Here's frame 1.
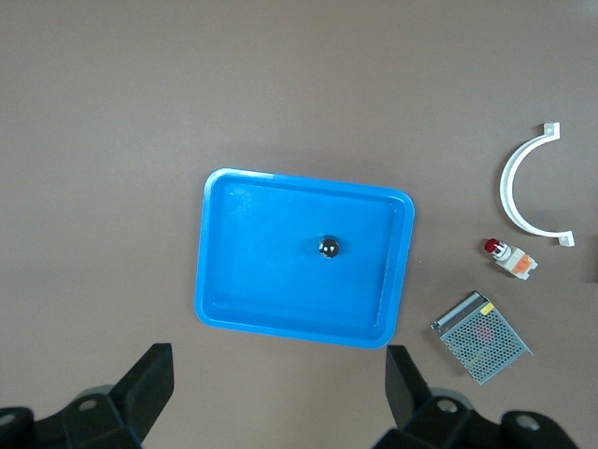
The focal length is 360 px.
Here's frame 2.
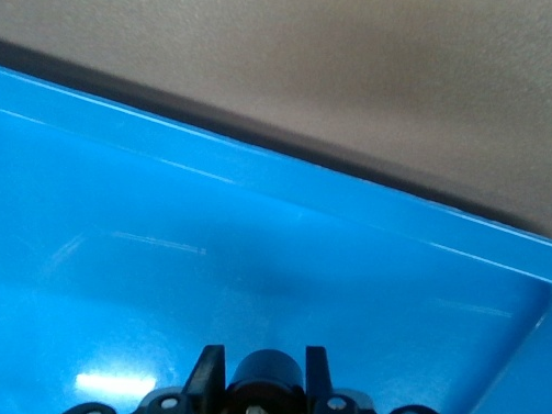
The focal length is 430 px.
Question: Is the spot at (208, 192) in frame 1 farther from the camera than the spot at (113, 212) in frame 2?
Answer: Yes

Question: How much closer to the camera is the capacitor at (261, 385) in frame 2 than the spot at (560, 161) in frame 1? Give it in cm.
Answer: 44.4 cm

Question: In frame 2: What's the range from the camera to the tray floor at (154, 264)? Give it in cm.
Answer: 18.7 cm

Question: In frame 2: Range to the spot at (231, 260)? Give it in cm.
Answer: 18.1 cm

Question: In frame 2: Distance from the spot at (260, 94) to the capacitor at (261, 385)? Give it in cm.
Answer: 9.9 cm

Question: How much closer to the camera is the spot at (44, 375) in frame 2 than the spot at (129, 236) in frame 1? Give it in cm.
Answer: 39.2 cm

